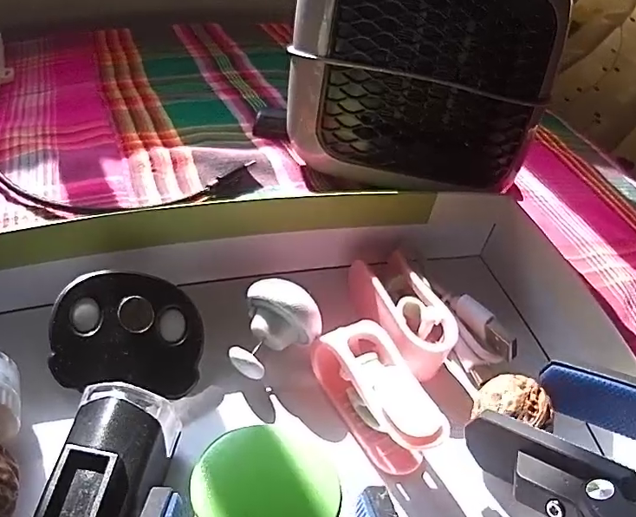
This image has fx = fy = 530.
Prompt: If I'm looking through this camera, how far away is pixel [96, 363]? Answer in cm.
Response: 13.7 cm.

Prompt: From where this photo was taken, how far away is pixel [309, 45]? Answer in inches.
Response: 8.5 in.

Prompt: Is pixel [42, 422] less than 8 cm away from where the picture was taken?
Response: No.

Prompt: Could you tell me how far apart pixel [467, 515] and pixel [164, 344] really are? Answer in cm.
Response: 10.4 cm.

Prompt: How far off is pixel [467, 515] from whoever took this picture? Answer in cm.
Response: 14.1 cm.

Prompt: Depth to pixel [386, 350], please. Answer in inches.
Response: 6.2 in.

